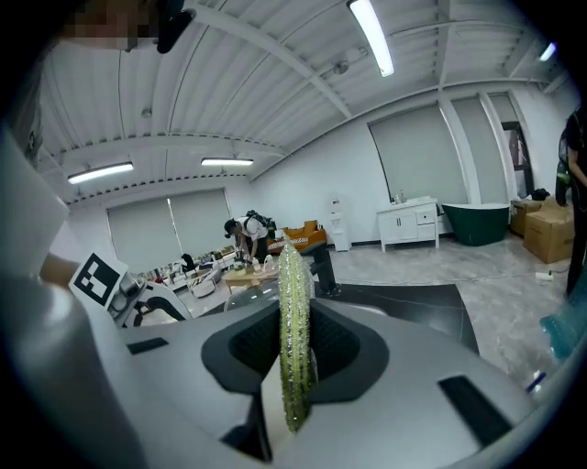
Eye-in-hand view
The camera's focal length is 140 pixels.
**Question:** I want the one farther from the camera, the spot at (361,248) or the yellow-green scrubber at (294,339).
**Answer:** The more distant is the spot at (361,248).

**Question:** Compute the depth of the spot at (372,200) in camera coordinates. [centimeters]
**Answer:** Roughly 270.0 centimeters from the viewpoint.

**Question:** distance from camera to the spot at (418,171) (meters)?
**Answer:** Looks like 2.031 meters.

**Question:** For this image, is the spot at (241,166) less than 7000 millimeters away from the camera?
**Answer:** yes

